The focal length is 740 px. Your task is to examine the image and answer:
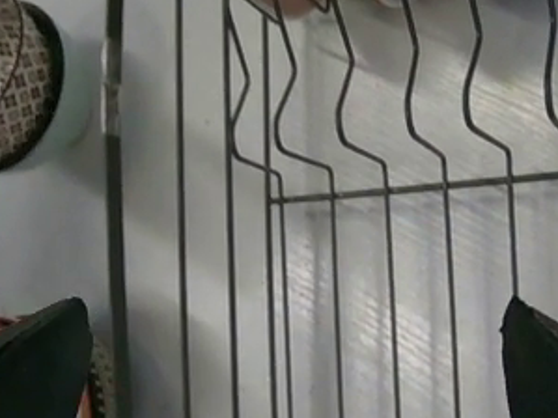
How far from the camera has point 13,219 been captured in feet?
1.787

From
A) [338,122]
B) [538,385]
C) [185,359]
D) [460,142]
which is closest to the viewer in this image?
[538,385]

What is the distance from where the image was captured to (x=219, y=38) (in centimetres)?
45.2

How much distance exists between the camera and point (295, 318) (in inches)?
16.08

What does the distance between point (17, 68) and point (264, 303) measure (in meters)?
0.199

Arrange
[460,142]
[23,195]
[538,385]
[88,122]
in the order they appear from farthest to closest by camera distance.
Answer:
[23,195], [88,122], [460,142], [538,385]

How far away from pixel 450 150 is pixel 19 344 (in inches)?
11.04

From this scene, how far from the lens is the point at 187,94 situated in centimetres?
46.2

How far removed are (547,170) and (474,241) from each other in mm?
48

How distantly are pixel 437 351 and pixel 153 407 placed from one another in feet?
0.637

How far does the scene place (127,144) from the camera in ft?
1.599

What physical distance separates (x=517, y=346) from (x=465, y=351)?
0.753 feet

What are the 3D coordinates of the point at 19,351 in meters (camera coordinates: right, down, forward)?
(-0.041, 0.023, 0.119)

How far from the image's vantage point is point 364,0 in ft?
1.299

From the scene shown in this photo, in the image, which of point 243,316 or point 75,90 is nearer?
point 243,316

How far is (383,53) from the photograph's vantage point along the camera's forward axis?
388 mm

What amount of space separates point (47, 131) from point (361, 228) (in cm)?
19.6

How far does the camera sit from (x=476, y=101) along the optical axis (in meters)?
0.358

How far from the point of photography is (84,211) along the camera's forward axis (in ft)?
1.659

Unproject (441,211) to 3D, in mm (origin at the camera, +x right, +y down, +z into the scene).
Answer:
(81, 1, 365)

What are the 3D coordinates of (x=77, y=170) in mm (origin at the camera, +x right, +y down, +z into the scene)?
(-137, -26, 512)

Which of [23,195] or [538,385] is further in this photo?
[23,195]
